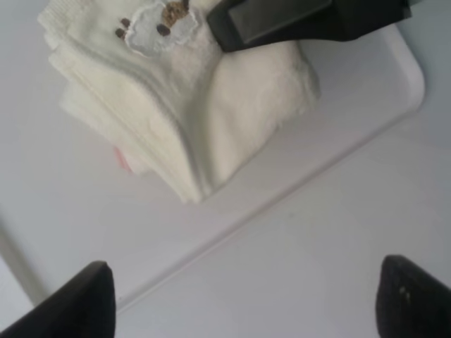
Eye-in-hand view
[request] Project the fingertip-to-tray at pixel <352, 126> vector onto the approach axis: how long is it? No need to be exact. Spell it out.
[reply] two hundred fifty-eight millimetres
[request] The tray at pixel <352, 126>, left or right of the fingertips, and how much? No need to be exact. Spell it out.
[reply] one hundred six millimetres to the right
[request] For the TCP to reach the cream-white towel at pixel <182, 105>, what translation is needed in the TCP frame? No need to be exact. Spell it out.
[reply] thirty-two millimetres to the left / eight millimetres up / one hundred sixty-four millimetres forward
